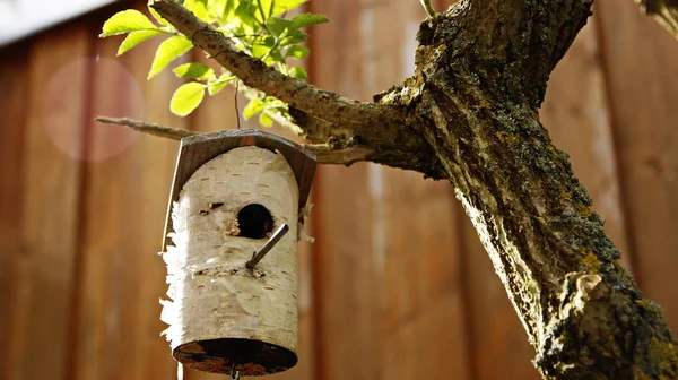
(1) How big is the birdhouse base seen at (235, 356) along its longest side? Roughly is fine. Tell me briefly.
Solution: Around 0.11 metres, longest side.
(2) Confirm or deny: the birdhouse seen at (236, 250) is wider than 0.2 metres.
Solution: Nope.
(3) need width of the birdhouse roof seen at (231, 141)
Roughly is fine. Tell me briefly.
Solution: 0.13 metres, roughly.
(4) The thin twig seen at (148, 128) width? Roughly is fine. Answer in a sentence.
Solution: My estimate is 0.01 metres.
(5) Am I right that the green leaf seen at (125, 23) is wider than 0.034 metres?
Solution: Nope.
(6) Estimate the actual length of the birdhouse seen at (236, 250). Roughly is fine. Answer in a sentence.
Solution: It's 0.22 metres long.
